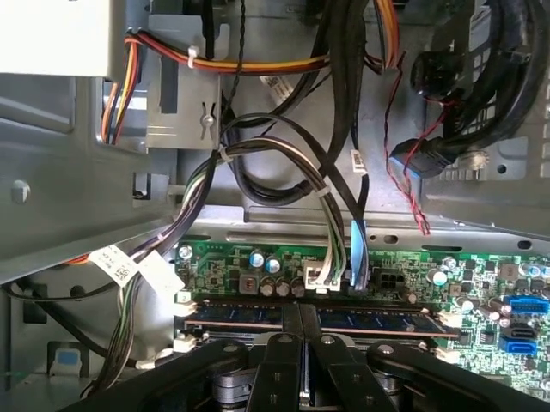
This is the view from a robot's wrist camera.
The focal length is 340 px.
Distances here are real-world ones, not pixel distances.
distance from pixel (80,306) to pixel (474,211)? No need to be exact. 23 centimeters
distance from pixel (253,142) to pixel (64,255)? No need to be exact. 9 centimeters
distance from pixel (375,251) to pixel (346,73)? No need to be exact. 11 centimeters
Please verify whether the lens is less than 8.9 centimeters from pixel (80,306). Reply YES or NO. NO
